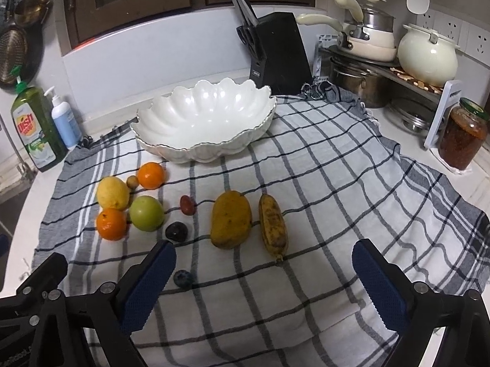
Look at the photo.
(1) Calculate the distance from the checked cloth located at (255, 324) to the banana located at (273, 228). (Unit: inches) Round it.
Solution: 4 inches
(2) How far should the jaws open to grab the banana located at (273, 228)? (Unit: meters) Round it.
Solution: 0.03 meters
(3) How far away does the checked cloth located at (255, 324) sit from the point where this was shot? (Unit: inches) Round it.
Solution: 7 inches
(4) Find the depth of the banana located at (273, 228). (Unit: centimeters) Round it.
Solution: 25 centimeters
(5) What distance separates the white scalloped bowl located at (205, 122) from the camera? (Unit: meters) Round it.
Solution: 0.47 meters
